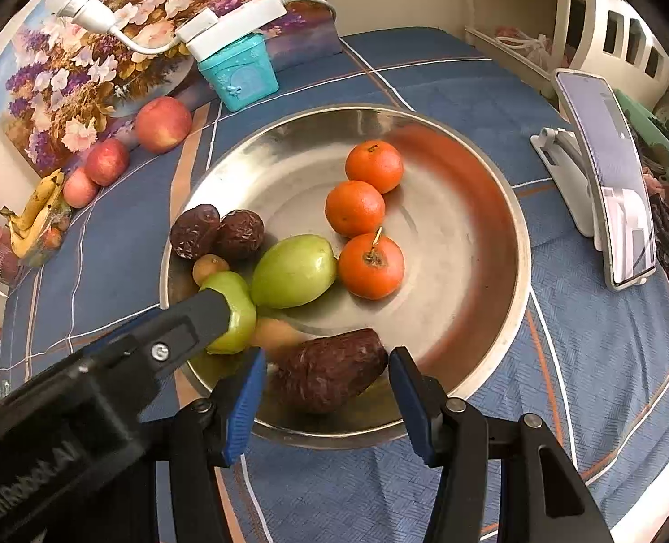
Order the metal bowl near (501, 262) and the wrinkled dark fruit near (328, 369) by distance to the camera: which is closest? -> wrinkled dark fruit
